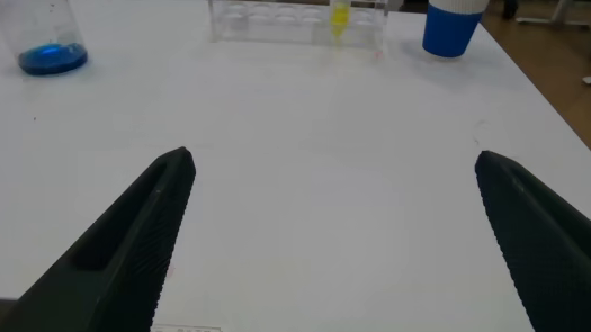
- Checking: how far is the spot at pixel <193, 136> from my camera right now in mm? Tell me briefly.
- Around 361 mm.
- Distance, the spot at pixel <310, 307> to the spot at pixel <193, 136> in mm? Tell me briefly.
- roughly 208 mm
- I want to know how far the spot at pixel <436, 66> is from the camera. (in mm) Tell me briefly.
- Depth: 487 mm.
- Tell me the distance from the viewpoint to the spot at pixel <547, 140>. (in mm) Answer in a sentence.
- It's about 373 mm away.
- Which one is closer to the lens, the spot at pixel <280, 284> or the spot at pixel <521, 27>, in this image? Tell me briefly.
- the spot at pixel <280, 284>
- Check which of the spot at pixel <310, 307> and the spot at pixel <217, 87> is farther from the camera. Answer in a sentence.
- That's the spot at pixel <217, 87>.
